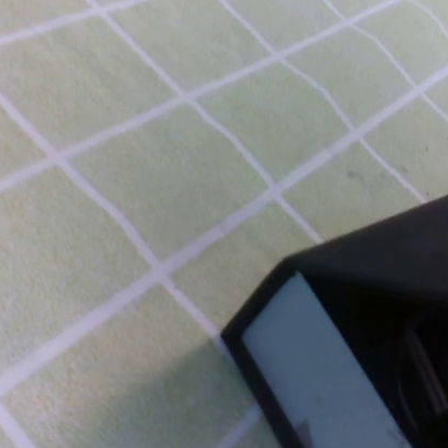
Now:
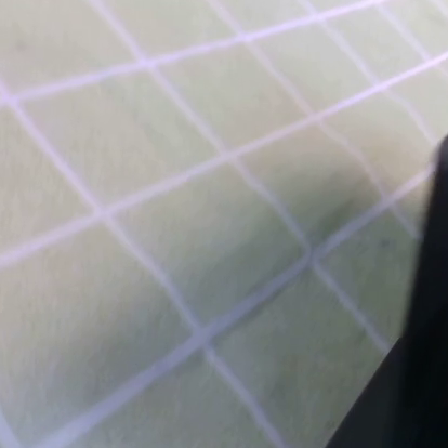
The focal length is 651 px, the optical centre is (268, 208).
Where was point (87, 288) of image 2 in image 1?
[43, 228]
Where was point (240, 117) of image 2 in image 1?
[199, 59]
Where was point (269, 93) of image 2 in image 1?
[230, 34]
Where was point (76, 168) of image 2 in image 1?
[29, 115]
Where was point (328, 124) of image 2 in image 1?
[292, 62]
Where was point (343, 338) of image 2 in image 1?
hidden
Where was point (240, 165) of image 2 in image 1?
[200, 105]
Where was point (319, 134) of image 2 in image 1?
[283, 72]
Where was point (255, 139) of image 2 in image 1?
[215, 79]
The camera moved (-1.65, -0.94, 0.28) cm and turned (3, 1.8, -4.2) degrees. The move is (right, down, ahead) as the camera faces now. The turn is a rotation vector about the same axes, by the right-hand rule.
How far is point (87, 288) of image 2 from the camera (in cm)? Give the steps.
Same point in image 1: (43, 228)
Lens distortion: small
With the camera's turn undone = (43, 228) rotated by (-3, -1.8, 4.2) degrees = (17, 245)
Disparity in x = 17 - 87 = -70 px
Pixels from centre = 17 - 268 = -251 px
Depth = (focal length · move right - pixels from centre · move ahead) / disparity = (651 · (-1.65) - (-251) · 0.28) / (-70) = (-1074.15 - (-70.28)) / (-70) = -1003.87 / (-70) = 14.3 cm
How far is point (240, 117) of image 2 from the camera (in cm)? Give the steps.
Same point in image 1: (199, 59)
Lens distortion: small
With the camera's turn undone = (199, 59) rotated by (-3, -1.8, 4.2) degrees = (189, 89)
Disparity in x = 189 - 240 = -51 px
Pixels from centre = 189 - 268 = -79 px
Depth = (focal length · move right - pixels from centre · move ahead) / disparity = (651 · (-1.65) - (-79) · 0.28) / (-51) = (-1074.15 - (-22.12)) / (-51) = -1052.03 / (-51) = 20.6 cm
